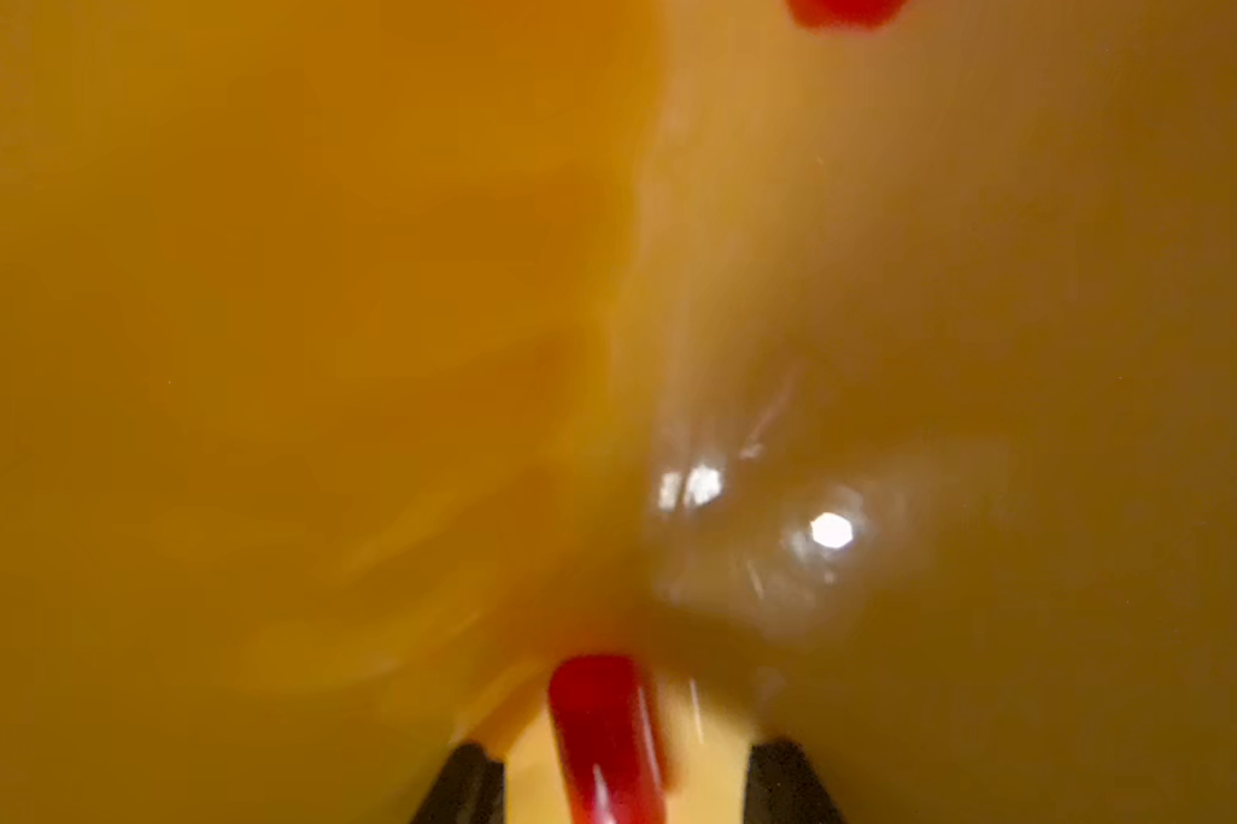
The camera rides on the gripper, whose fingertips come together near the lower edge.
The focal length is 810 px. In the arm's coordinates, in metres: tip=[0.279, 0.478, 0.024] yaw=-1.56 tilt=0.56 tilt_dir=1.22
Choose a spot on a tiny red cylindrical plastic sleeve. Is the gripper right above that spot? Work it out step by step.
Tiny red cylindrical plastic sleeve: at (604, 765)
Where the gripper would land: (634, 761)
Offset right in the picture ≈ -0.004 m
Offset up in the picture ≈ -0.001 m
Picture right, in the arm's axes = (cos(yaw), sin(yaw)) = (cos(-1.56), sin(-1.56)) = (0.011, -1.000)
Picture up, in the arm's axes = (-sin(yaw), cos(yaw)) = (1.000, 0.011)
Move = offset right × picture right + offset up × picture up = -0.004 × (0.011, -1.000) + (-0.001) × (1.000, 0.011) = (-0.001, 0.004) m
New position = tip + move = (0.279, 0.478) + (-0.001, 0.004) = (0.278, 0.482) m
Length of the move = √((-0.001)² + 0.004²) = 0.004 m
Lined up (within 0.02 m)? 0.004 < 0.02, so yes
